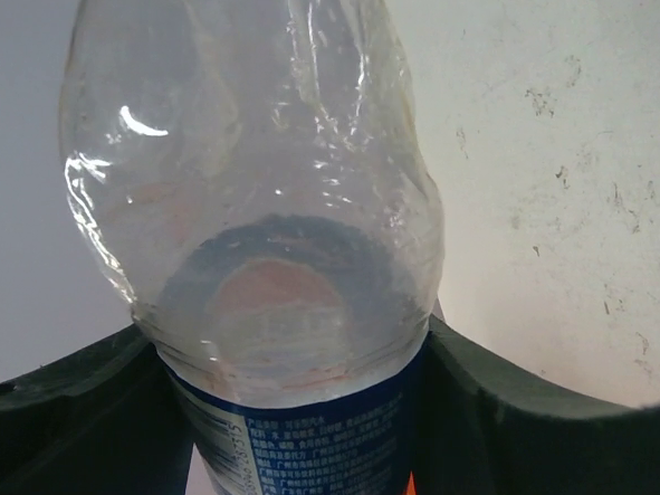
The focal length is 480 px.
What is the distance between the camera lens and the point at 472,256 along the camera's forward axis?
2.083 ft

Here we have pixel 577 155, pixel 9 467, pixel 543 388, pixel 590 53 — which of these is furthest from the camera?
pixel 577 155

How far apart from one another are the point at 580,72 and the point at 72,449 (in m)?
0.427

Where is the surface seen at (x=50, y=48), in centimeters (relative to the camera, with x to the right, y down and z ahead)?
(-37.1, -26.4, 62.5)

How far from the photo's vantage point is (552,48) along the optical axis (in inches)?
15.86

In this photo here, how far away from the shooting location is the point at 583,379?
1.632 ft

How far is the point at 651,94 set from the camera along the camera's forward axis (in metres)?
0.334

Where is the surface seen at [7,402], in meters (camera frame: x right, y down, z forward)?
(-0.043, 0.021, 0.062)

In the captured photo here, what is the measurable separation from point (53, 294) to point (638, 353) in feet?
2.179

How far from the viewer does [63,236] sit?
24.80 inches

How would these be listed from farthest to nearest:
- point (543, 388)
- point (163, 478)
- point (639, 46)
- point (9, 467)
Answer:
1. point (639, 46)
2. point (163, 478)
3. point (543, 388)
4. point (9, 467)

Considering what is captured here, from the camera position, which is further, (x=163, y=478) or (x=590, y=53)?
(x=590, y=53)

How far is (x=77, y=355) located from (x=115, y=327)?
62.8 centimetres

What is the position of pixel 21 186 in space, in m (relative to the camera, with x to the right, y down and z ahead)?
(-0.397, -0.079, 0.605)

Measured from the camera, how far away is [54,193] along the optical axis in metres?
0.624

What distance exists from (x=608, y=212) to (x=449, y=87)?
0.241 m

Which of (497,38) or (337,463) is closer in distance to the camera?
(337,463)

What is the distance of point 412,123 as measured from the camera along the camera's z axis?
2.176 ft

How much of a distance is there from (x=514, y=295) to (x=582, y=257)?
136 mm

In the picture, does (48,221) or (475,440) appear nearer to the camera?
(475,440)

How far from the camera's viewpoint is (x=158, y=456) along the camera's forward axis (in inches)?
4.06

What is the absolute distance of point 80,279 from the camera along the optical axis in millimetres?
641

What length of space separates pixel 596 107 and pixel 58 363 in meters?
0.410
